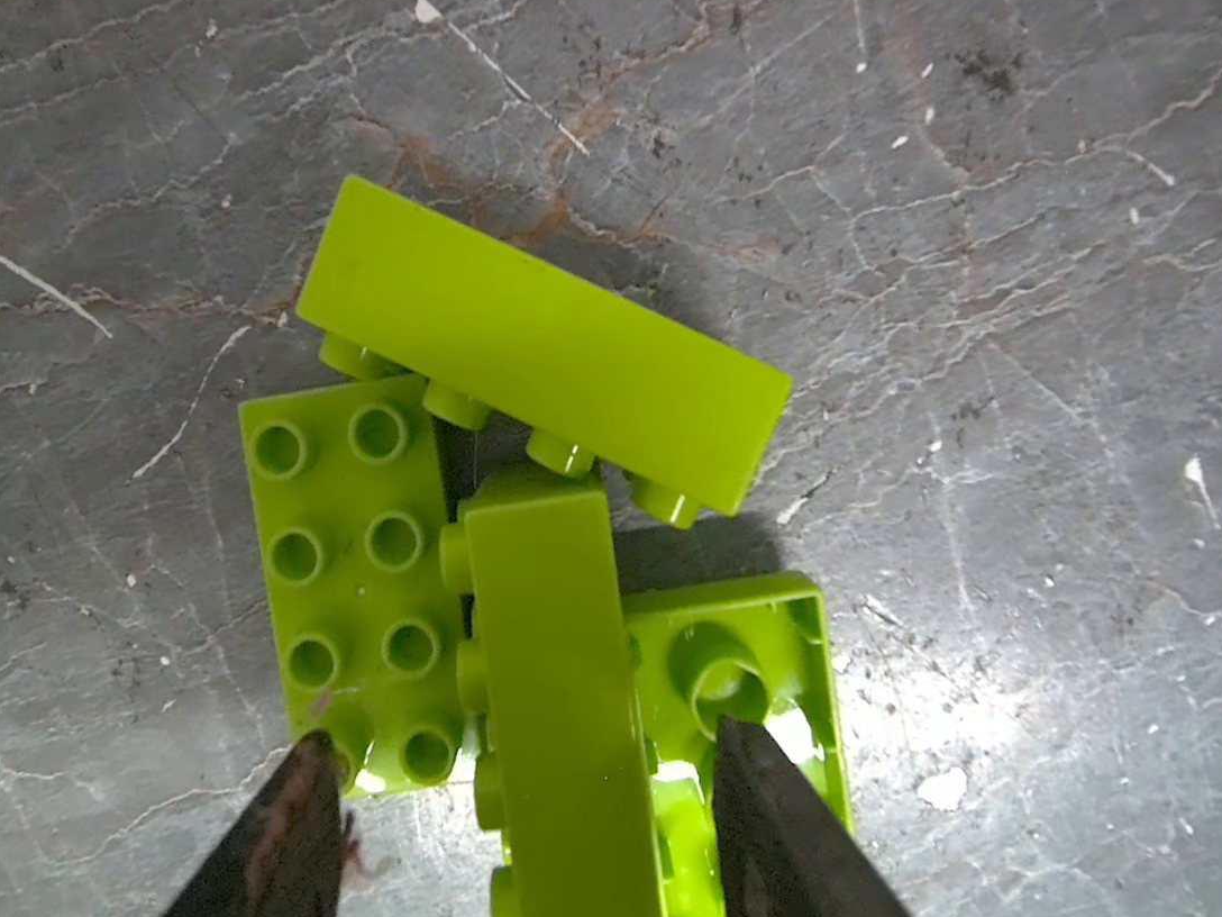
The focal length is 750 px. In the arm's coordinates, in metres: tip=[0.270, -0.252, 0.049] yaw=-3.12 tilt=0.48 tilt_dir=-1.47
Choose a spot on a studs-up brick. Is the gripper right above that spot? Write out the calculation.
Studs-up brick: pixel (357, 579)
Where the gripper would land: (531, 761)
Offset right in the image: about -0.029 m
Offset up in the image: about 0.018 m
Image right, in the arm's axes = (cos(yaw), sin(yaw)) = (cos(-3.12), sin(-3.12)) = (-1.000, -0.022)
Image up, in the arm's axes = (-sin(yaw), cos(yaw)) = (0.022, -1.000)
Move = offset right * image right + offset up * image up = -0.029 * (-1.000, -0.022) + 0.018 * (0.022, -1.000) = (0.029, -0.017) m
Target = tip + move = (0.270, -0.252) + (0.029, -0.017) = (0.299, -0.269) m
Length of the move = sqrt(0.029^2 + (-0.017)^2) = 0.034 m
Lined up (within 0.02 m)? 0.034 >= 0.02, so no
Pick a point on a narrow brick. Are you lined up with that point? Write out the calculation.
Narrow brick: pixel (554, 627)
Where the gripper would land: (531, 761)
Offset right in the image: about 0.003 m
Offset up in the image: about 0.017 m
Image right, in the arm's axes = (cos(yaw), sin(yaw)) = (cos(-3.12), sin(-3.12)) = (-1.000, -0.022)
Image up, in the arm's axes = (-sin(yaw), cos(yaw)) = (0.022, -1.000)
Move = offset right * image right + offset up * image up = 0.003 * (-1.000, -0.022) + 0.017 * (0.022, -1.000) = (-0.003, -0.017) m
Target = tip + move = (0.270, -0.252) + (-0.003, -0.017) = (0.267, -0.269) m
Length of the move = sqrt((-0.003)^2 + (-0.017)^2) = 0.017 m
Lined up (within 0.02 m)? 0.017 < 0.02, so yes
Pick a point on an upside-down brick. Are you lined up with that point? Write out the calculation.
Upside-down brick: pixel (753, 650)
Where the gripper would land: (531, 761)
Offset right in the image: about 0.034 m
Offset up in the image: about 0.007 m
Image right, in the arm's axes = (cos(yaw), sin(yaw)) = (cos(-3.12), sin(-3.12)) = (-1.000, -0.022)
Image up, in the arm's axes = (-sin(yaw), cos(yaw)) = (0.022, -1.000)
Move = offset right * image right + offset up * image up = 0.034 * (-1.000, -0.022) + 0.007 * (0.022, -1.000) = (-0.034, -0.008) m
Target = tip + move = (0.270, -0.252) + (-0.034, -0.008) = (0.236, -0.260) m
Length of the move = sqrt((-0.034)^2 + (-0.008)^2) = 0.035 m
Lined up (within 0.02 m)? 0.035 >= 0.02, so no
